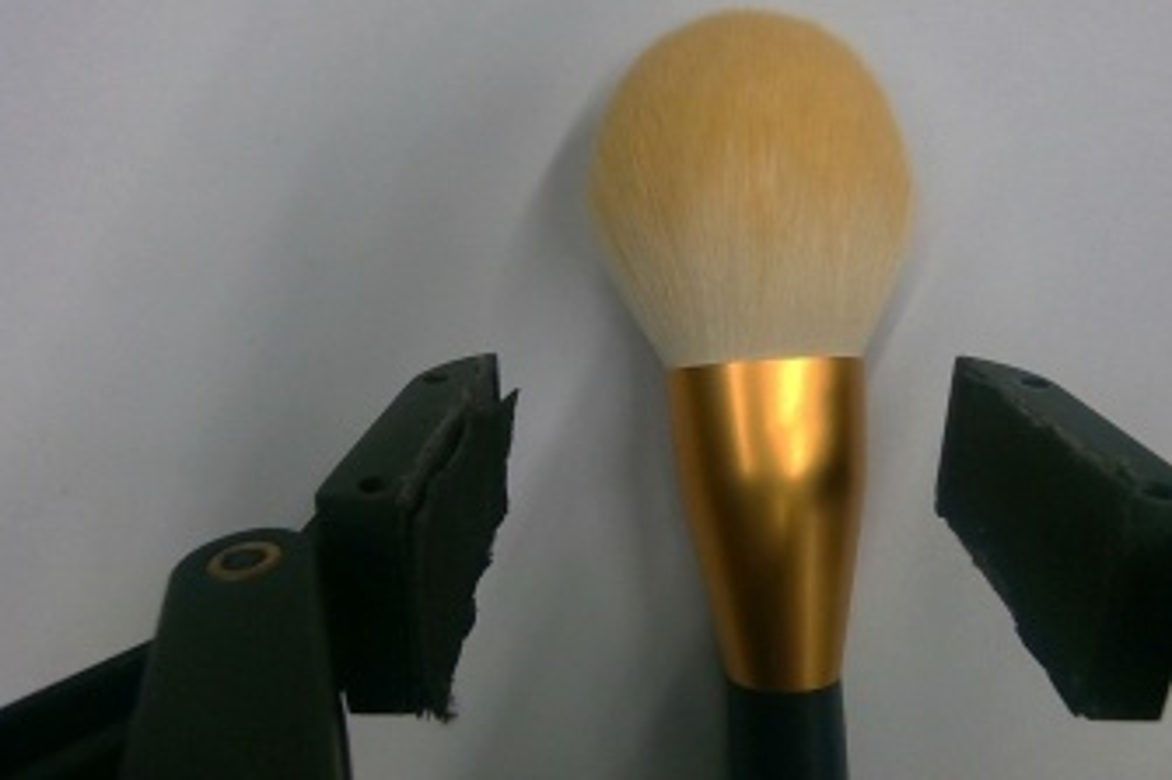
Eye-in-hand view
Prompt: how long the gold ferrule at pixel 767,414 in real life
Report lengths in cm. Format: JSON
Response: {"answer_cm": 4.6}

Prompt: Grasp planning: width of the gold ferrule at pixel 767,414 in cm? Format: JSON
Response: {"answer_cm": 2.4}

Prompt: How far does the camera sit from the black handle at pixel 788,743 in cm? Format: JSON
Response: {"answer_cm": 10.6}

